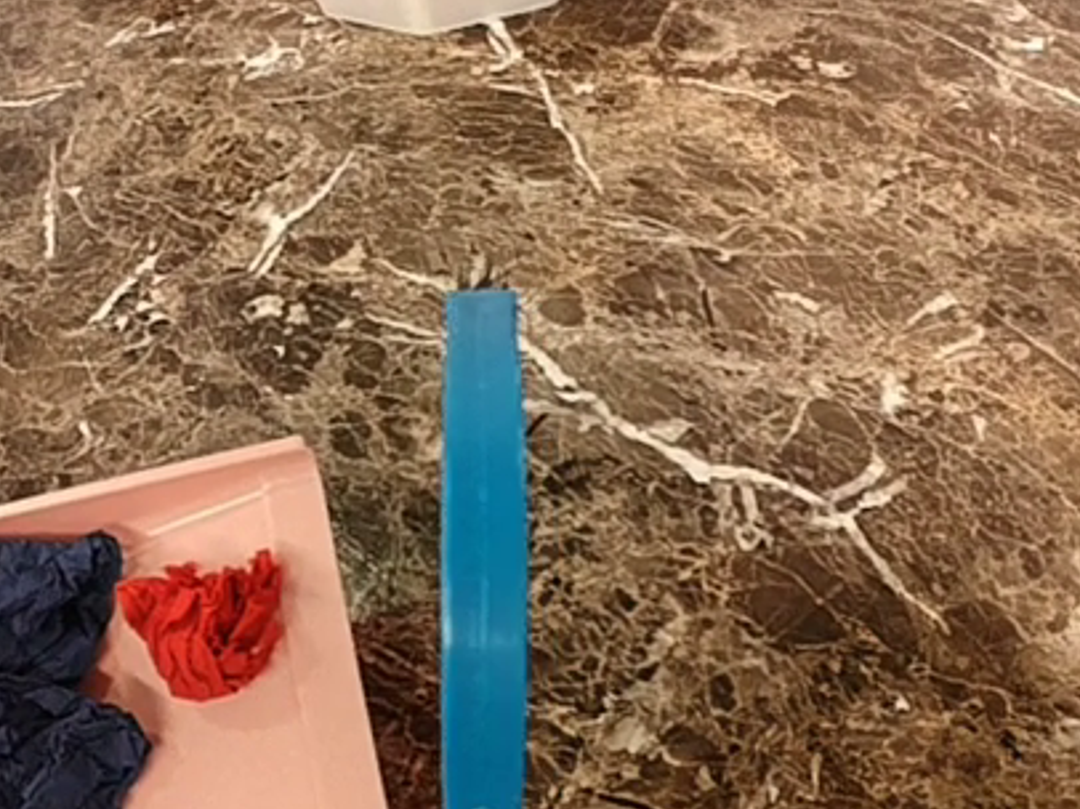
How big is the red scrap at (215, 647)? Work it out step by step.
True span: about 3.2 cm
Edges: (195, 567), (227, 694)
Apparent span = sqrt((227 - 195)^2 + (694 - 567)^2) = 131 px
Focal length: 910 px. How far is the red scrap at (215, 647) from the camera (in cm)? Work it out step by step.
Distance = focal length * true span / apparent span = 910 * 3.2 / 131 = 22.2 cm
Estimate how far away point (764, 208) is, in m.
0.31
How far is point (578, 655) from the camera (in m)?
0.26
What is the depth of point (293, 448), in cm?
22.8
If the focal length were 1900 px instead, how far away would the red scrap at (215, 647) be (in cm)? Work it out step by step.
Distance = focal length * true span / apparent span = 1900 * 3.2 / 131 = 46.4 cm
